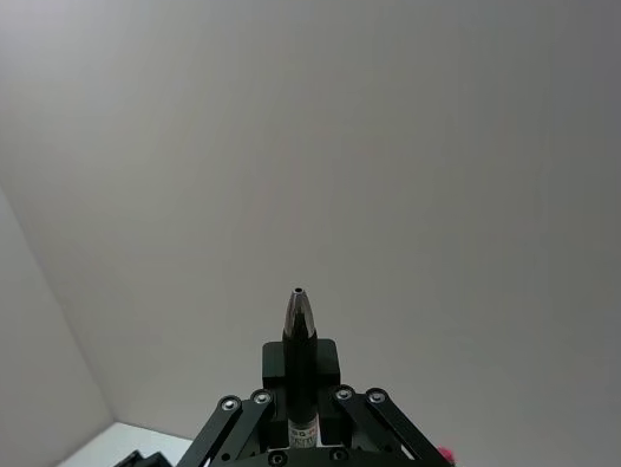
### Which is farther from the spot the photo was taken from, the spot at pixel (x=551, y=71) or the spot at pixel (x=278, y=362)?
The spot at pixel (x=551, y=71).

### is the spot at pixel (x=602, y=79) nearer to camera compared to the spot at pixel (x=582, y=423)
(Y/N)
Y.

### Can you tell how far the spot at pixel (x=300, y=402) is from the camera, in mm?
156 millimeters.

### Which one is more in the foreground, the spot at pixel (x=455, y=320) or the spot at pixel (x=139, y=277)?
The spot at pixel (x=455, y=320).

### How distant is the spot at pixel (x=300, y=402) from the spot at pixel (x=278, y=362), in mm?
15 millimeters.

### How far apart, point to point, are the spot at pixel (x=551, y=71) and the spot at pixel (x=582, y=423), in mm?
245 millimeters.

